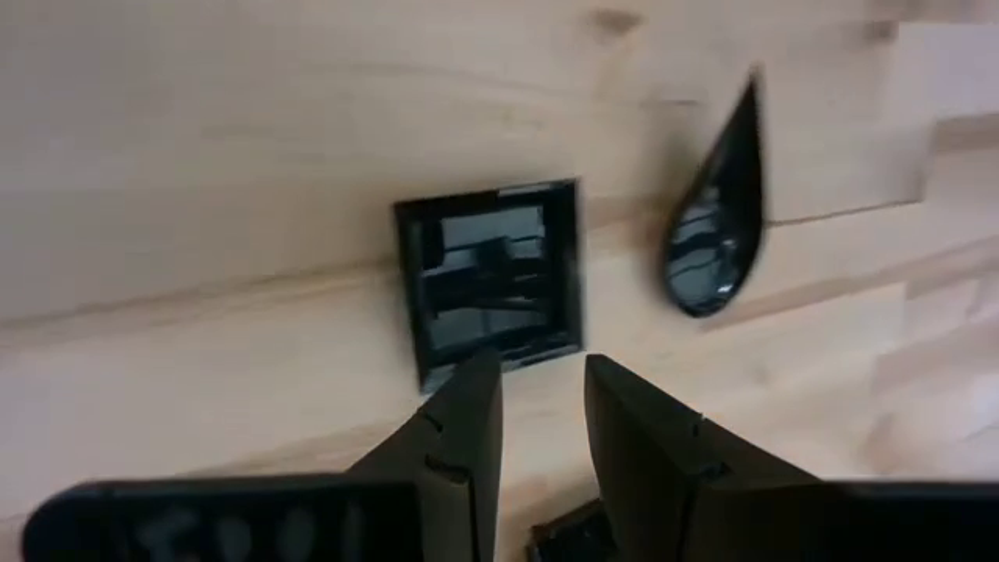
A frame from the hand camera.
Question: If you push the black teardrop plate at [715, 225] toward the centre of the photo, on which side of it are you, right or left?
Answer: right

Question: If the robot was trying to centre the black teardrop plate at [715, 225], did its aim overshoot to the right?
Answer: no

